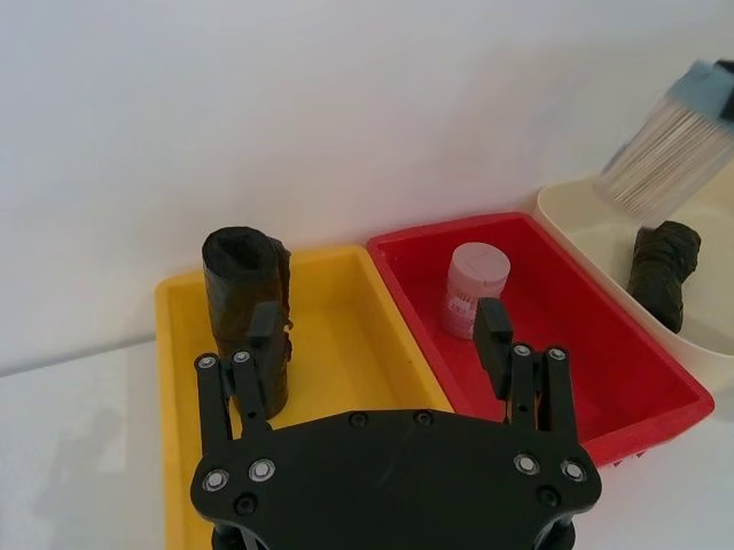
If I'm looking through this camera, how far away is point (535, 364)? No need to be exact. 6 in
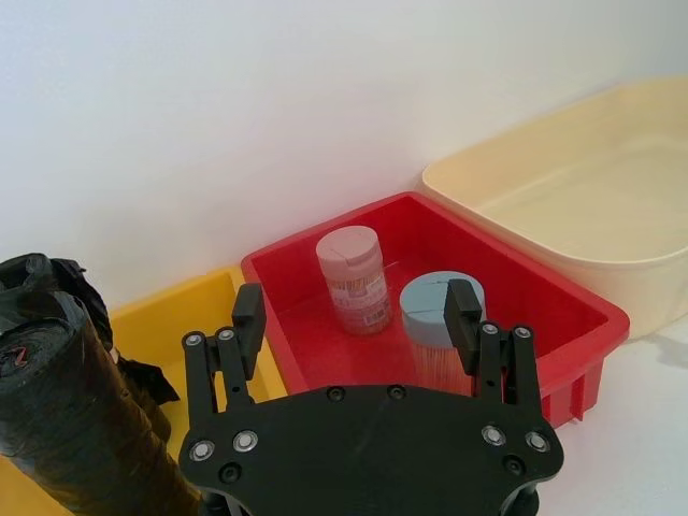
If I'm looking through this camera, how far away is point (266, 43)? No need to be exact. 14 in
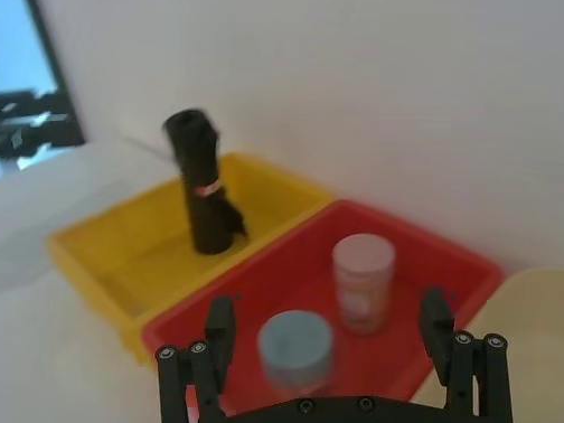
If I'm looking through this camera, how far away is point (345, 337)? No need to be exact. 15 in
